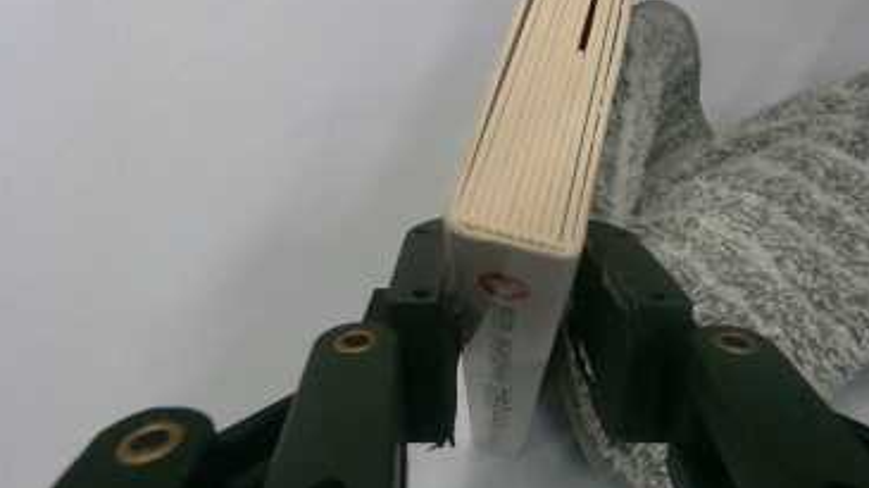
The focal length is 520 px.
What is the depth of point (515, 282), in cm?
7.7
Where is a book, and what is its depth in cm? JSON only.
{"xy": [551, 129], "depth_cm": 7.9}
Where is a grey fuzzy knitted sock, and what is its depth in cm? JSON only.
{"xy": [801, 246], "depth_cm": 12.9}
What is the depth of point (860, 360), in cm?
12.8
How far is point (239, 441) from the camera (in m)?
0.069
